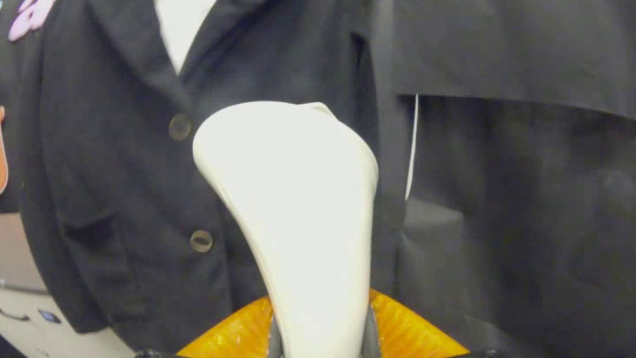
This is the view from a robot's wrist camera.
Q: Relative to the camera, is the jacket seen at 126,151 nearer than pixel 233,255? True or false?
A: true
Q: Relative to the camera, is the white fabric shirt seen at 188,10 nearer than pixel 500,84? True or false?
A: true
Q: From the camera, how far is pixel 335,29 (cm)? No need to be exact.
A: That's 27 cm.
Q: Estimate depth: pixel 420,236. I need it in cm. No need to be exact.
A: Roughly 89 cm from the viewpoint.
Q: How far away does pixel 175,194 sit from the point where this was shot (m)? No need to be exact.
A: The camera is 0.24 m from pixel 175,194.
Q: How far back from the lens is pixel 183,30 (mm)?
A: The camera is 216 mm from pixel 183,30.
